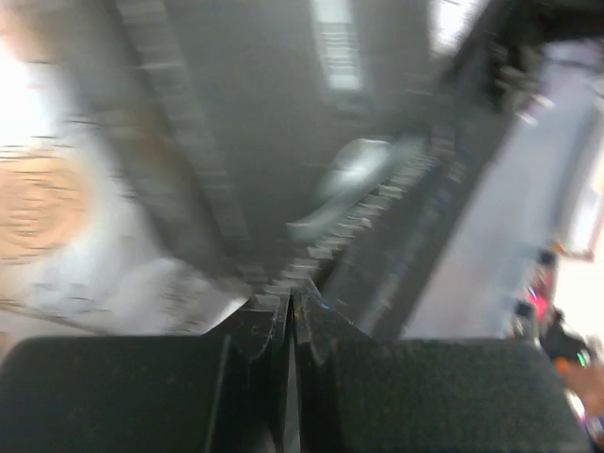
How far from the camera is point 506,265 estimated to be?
49.3 cm

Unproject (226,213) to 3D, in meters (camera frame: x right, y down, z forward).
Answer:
(-0.027, -0.006, 0.146)

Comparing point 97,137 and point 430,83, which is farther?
point 430,83

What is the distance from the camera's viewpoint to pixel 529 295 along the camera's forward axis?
0.672m

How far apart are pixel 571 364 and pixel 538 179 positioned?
50.0 cm

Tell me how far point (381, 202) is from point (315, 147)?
73 mm

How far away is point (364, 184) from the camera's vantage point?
0.685 ft

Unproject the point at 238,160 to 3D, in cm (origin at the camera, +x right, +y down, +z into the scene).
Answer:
(-2.2, -2.7, 14.4)

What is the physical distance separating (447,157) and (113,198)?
0.784ft

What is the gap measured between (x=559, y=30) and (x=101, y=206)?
375mm

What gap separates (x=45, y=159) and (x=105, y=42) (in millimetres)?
35

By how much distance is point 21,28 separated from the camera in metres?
0.088

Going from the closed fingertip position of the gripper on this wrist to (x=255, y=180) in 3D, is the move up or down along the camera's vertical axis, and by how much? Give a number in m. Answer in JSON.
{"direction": "up", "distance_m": 0.038}

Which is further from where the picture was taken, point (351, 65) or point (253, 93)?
point (351, 65)

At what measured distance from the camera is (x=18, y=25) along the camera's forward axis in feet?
0.286

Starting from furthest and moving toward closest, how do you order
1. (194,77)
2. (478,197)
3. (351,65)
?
(478,197), (351,65), (194,77)

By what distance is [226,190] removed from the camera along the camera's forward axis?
0.470 ft

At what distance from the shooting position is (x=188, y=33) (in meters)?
0.116

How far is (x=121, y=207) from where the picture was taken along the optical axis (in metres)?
0.115

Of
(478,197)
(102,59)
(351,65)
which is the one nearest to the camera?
(102,59)

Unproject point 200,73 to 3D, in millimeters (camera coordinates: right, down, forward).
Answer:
(-31, -52, 123)

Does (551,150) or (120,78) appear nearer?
(120,78)

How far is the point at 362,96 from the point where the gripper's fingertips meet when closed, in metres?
0.100

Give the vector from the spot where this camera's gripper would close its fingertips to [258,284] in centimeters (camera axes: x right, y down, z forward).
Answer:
(-1.5, 0.6, 1.6)

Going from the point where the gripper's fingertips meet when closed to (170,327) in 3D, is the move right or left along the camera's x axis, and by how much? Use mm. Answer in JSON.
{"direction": "left", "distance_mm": 45}

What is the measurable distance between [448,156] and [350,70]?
0.135m

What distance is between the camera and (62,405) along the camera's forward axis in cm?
3.0
